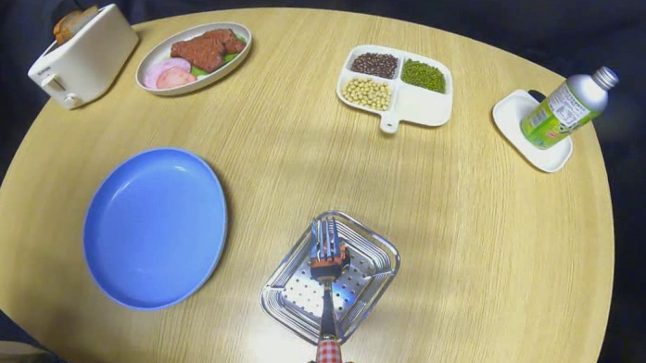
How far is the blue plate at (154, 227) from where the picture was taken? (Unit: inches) The depth of the blue plate at (154, 227) is 12.3 inches.
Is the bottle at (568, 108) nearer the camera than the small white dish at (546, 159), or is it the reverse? Looking at the bottle at (568, 108) and the small white dish at (546, 159), what sits nearer the lens is the bottle.
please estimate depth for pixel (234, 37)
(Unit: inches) Pixel (234, 37) appears at a camera distance of 16.7 inches.
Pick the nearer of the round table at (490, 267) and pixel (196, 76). Of the round table at (490, 267) and pixel (196, 76), the shallower in depth is the round table at (490, 267).
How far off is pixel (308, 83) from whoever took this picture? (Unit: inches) From the look of it, pixel (308, 83) is 15.9 inches from the camera.
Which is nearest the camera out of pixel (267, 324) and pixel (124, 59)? Comparing how far pixel (267, 324) and pixel (124, 59) are from the camera, the nearer is pixel (267, 324).
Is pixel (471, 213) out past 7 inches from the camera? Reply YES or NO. YES
